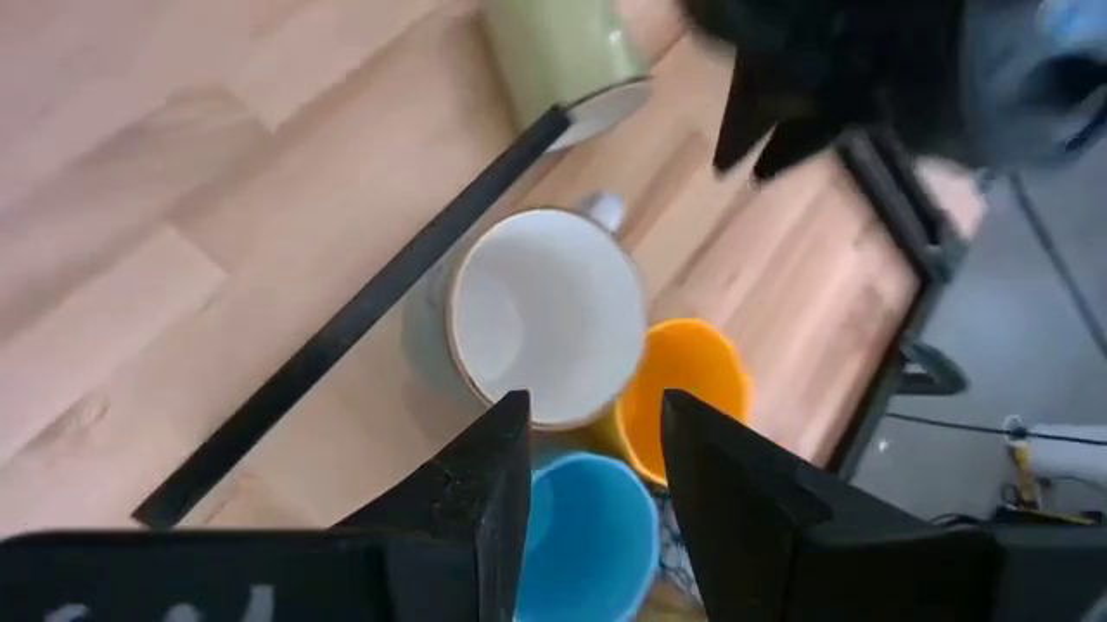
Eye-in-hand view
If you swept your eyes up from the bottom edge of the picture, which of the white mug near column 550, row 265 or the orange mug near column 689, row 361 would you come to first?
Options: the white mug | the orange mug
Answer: the orange mug
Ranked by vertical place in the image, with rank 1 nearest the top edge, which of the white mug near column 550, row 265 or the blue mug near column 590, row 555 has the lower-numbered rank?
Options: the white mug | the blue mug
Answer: the white mug
